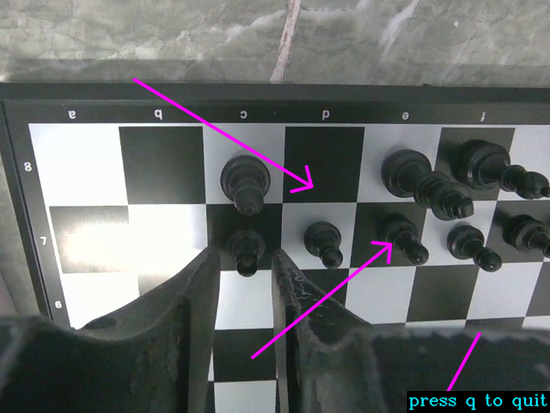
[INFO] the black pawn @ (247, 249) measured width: 0.014 m.
